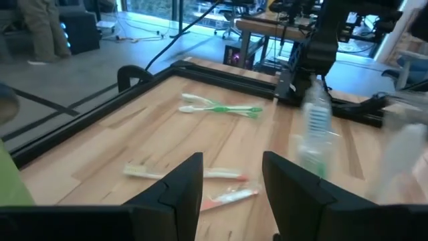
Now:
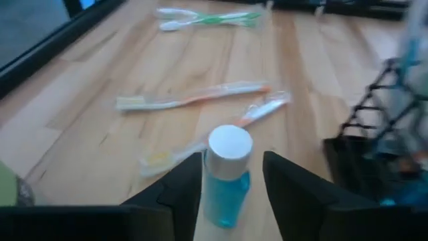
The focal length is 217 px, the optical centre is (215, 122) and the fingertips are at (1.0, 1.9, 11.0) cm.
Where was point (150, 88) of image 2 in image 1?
[154, 160]
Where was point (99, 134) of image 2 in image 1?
[105, 191]
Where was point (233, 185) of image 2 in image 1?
out of view
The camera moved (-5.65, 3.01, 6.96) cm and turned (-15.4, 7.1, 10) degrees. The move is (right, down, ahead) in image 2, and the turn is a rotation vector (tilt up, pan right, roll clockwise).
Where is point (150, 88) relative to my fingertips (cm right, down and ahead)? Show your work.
Same point in image 1: (154, 160)
Lens distortion: small
Corrected for the turn = (154, 160) rotated by (15.4, -7.1, -10) degrees = (128, 114)
Shift in y = 114 - 88 = 26 px
Pixels from centre = 114 - 122 = -8 px
Depth = (focal length * move down - pixels from centre * move ahead) / shift = (217 * 3.01 - (-8) * 6.96) / 26 = (653.17 - (-55.68)) / 26 = 708.85 / 26 = 27.3 cm
Right of the camera = (x - centre x) * depth / focal length = (150 - 215) * 27.3 / 217 = -8.2 cm
Down from the camera = (y - centre y) * depth / focal length = (88 - 122) * 27.3 / 217 = -4.3 cm
From the fingertips = (right, down, depth) - fingertips = (-8.2, -4.3, 27.3) - (1.0, 1.9, 11.0) = (-9.2, -6.2, 16.3) cm
Is that point where the fingertips would close? no
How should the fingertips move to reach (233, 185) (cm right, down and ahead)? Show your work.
Same point in image 1: out of view, so can't triangulate
Depth by eye ≈ 11.5 cm
Right of the camera = (x - centre x) * depth / focal length = (233 - 215) * 11.5 / 217 = 1.0 cm
Down from the camera = (y - centre y) * depth / focal length = (185 - 122) * 11.5 / 217 = 3.3 cm
From the fingertips = (right, down, depth) - fingertips = (1.0, 3.3, 11.5) - (1.0, 1.9, 11.0) = (0.0, 1.4, 0.5) cm
Is that point where the fingertips would close? maybe
